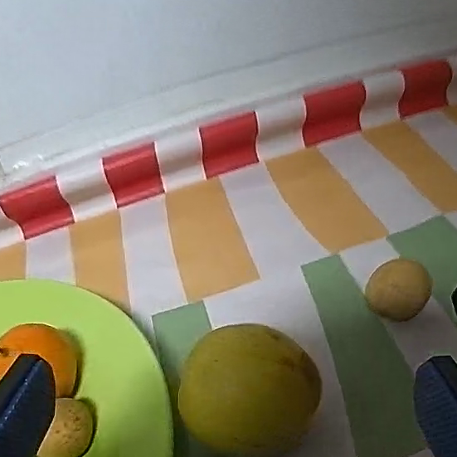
If the small yellow fruit located at (396, 289) slid into the large yellow fruit located at (248, 390), which way would the large yellow fruit located at (248, 390) get knocked from the camera's view, right or left?

left

In image coordinates where x increases rightward, what sign, negative or positive, does the horizontal displacement from the small yellow fruit located at (396, 289) to the large yellow fruit located at (248, 390) have?

negative

